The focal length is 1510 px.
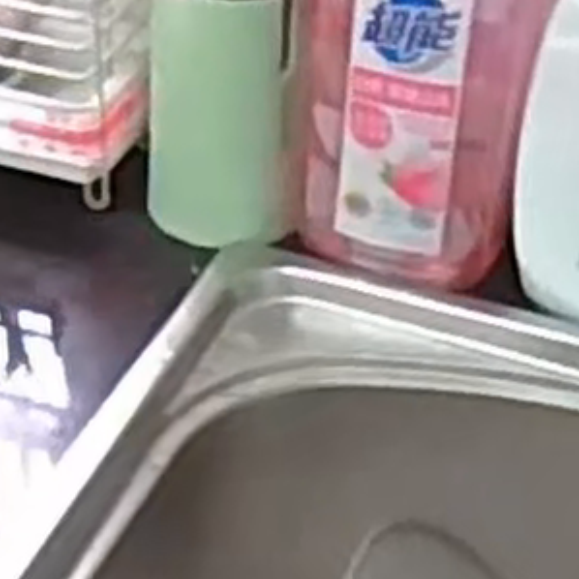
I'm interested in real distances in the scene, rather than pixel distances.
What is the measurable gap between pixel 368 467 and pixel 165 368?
97mm

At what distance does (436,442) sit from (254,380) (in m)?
0.082

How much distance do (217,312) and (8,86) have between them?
0.150 meters

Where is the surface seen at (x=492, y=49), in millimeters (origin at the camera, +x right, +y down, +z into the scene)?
(81, -96, 609)

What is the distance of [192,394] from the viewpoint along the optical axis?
62.5 centimetres

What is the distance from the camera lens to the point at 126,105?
2.325ft

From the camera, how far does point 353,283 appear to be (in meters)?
0.666

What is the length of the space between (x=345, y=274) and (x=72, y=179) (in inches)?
5.30

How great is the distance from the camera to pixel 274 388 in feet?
2.083

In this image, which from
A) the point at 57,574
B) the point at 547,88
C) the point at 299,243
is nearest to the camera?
the point at 57,574

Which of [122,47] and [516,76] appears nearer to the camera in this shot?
[516,76]

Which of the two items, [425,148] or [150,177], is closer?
[425,148]

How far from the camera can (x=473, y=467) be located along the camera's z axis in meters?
0.651

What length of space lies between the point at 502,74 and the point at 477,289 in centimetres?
10.1

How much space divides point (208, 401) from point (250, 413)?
1.9 centimetres

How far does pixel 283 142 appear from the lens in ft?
2.210

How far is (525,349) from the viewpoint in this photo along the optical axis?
26.29 inches

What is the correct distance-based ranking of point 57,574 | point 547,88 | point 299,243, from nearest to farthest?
point 57,574 < point 547,88 < point 299,243

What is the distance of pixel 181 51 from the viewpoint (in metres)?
0.661

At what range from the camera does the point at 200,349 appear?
0.635 metres

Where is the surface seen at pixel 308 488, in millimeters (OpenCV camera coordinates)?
(8, 84, 637)

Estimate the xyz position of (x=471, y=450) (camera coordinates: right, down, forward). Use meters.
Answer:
(0.078, 0.069, 0.648)
